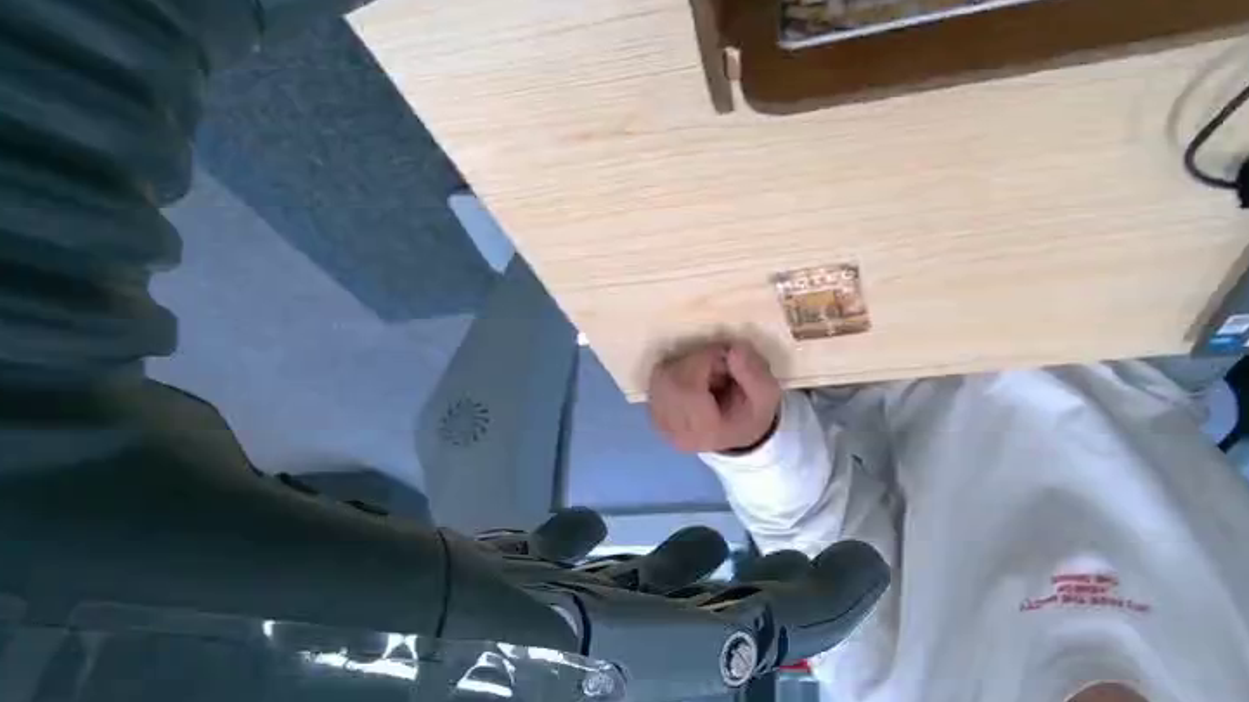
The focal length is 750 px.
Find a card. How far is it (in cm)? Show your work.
Position in the image: (820, 302)
Edge pixels: (779, 309), (863, 295)
Apparent size = √((863 - 779)² + (309 - 295)²) = 85 px
True size ≈ 5.5 cm
Depth = focal length · true size / apparent size = 750 · 5.5 / 85 = 48.5 cm
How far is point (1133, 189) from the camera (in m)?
0.389
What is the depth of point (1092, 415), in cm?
80.8
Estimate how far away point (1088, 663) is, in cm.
73.0
